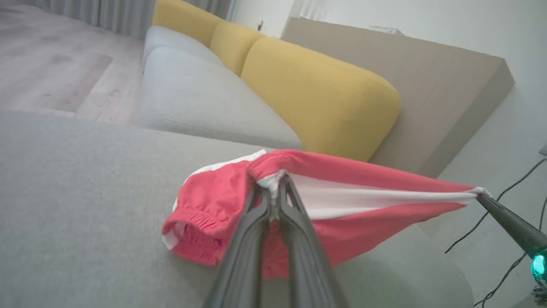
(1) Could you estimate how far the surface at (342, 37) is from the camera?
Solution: Seen from the camera, the surface at (342, 37) lies at a depth of 121.5cm.
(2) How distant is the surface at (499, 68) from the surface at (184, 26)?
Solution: The surface at (499, 68) lies at a distance from the surface at (184, 26) of about 268.1cm.
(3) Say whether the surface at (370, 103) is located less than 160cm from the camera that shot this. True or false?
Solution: True.
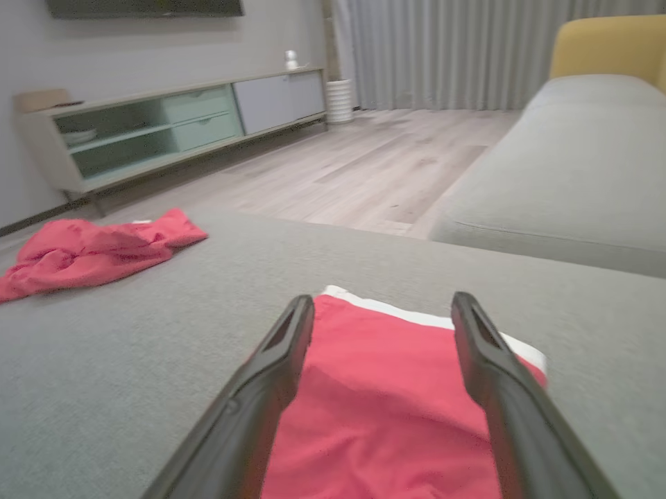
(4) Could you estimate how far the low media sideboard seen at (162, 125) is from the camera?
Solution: Seen from the camera, the low media sideboard seen at (162, 125) lies at a depth of 204.5cm.
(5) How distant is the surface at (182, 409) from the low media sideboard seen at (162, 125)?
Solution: The surface at (182, 409) lies at a distance from the low media sideboard seen at (162, 125) of about 213.4cm.
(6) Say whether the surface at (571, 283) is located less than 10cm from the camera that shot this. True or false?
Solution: False.
